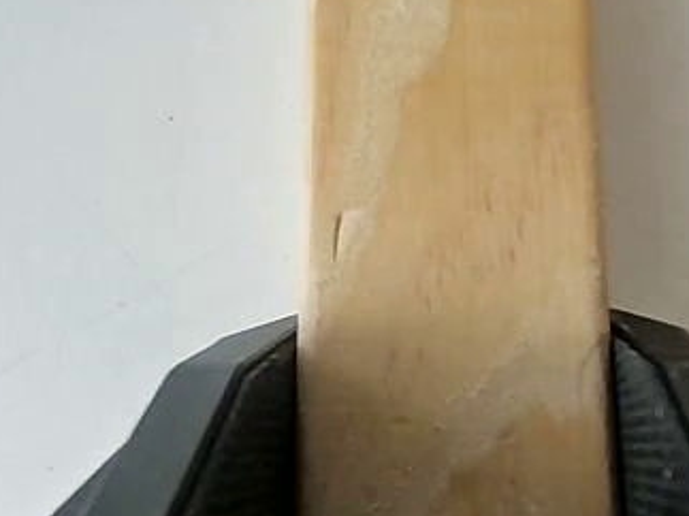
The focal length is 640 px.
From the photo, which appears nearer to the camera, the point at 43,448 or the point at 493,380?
the point at 493,380

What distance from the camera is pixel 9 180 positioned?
0.363 feet

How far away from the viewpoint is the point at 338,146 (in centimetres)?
8.7

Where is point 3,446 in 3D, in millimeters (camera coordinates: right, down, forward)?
(-50, 28, 103)

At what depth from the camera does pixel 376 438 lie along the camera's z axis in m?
0.077

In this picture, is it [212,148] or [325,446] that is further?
[212,148]

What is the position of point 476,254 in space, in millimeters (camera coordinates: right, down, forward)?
(17, 0, 80)

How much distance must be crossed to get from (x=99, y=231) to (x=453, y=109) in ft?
0.193

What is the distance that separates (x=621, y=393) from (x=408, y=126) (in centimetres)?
4.4

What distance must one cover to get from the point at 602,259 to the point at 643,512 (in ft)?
0.100

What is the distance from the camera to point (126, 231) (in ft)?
0.351

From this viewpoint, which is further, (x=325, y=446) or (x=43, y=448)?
(x=43, y=448)

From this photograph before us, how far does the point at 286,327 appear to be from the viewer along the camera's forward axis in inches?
3.43

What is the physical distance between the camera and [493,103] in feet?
0.276

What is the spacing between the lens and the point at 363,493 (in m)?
0.076

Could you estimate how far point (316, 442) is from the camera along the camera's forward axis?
0.079 meters

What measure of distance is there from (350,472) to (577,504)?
27 millimetres

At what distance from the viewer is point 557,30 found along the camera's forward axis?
0.277ft

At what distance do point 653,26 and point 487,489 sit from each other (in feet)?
0.260

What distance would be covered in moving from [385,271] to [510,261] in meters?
0.016

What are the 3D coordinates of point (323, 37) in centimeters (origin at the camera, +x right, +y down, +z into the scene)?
(-0.3, -3.0, 9.0)
